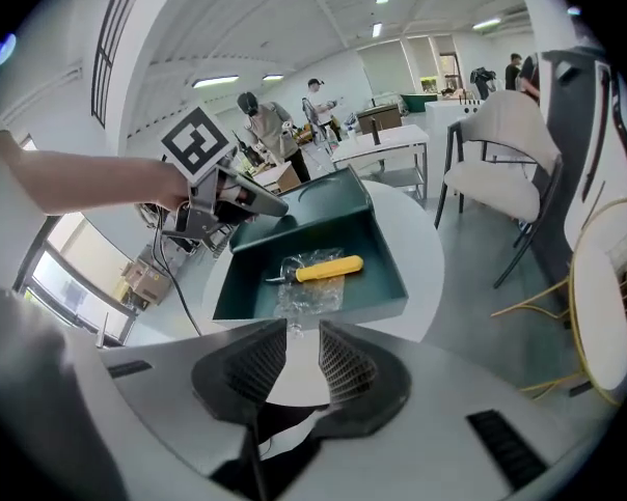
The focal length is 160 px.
From the camera, the point at (438,217) is more distant than the point at (242,283) by 51.2 cm.
Looking through the camera, the point at (222,263) is about 37.7 cm away.
From the look of it, the point at (252,301) is 24.7 cm from the camera.
